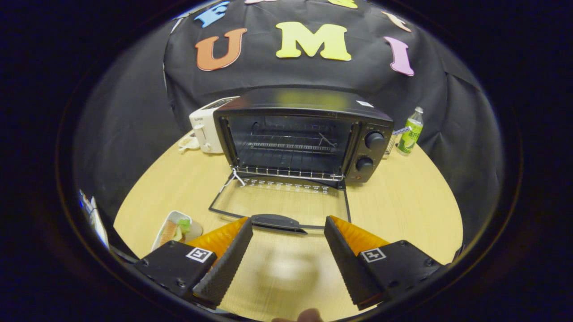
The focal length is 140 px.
> Distance of the surface at (x=198, y=158) from camera < 20 centimetres?
no
> Where in the image do you see a bottle, and how far from the camera (in cm)?
(x=411, y=134), 33 centimetres
> Checking: how far is the surface at (x=262, y=186) from the white toaster at pixel (x=207, y=129)?
around 25 centimetres
> Tell me the distance between the table at pixel (x=403, y=209) and the surface at (x=333, y=104).
around 30 centimetres
